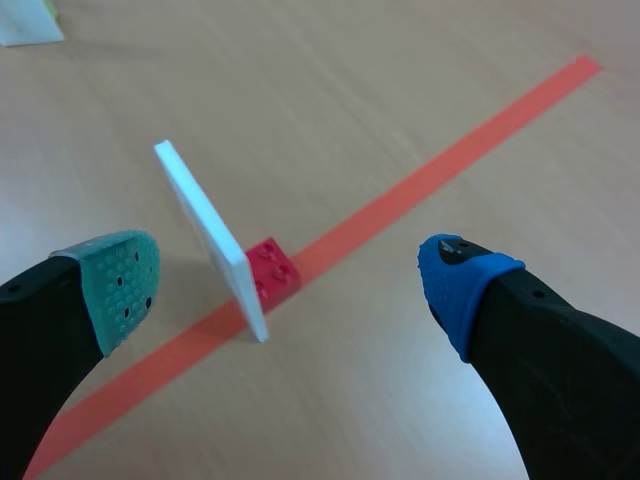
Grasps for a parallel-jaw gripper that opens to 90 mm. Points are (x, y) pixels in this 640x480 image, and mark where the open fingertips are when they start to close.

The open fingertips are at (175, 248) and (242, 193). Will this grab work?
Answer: Yes

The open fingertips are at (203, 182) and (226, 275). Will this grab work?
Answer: No

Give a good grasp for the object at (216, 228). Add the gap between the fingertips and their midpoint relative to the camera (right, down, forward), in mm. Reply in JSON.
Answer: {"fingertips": [[187, 248], [246, 213]], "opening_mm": 29, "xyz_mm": [-47, -3, 168]}

